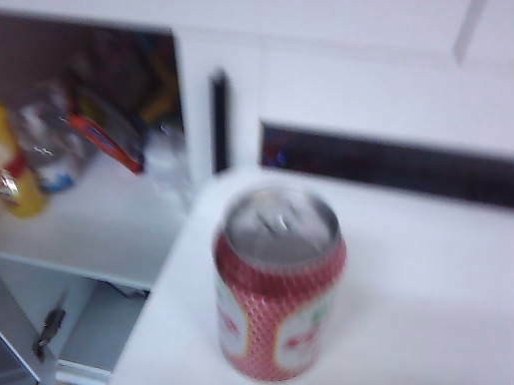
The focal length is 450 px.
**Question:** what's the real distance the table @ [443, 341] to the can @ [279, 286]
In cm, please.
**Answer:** 15.8 cm

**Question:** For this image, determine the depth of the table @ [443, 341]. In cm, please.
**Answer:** 29.8 cm

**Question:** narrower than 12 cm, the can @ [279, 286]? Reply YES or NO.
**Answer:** YES

